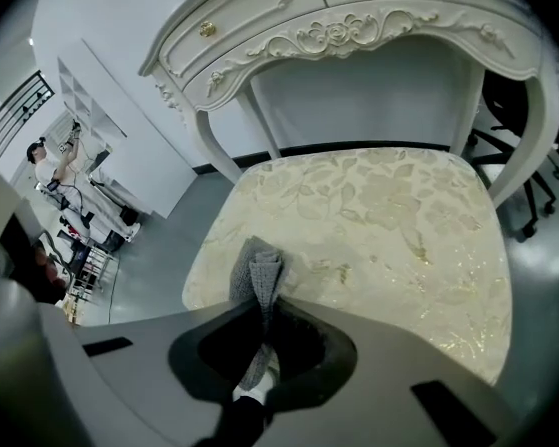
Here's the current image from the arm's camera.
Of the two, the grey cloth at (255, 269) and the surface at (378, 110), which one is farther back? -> the surface at (378, 110)
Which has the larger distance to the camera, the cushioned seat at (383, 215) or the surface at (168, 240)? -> the surface at (168, 240)
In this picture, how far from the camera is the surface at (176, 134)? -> ~104.7 centimetres
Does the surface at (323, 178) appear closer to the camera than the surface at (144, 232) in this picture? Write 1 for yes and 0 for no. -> 1
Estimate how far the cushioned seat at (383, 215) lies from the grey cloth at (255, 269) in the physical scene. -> ~11.3 centimetres
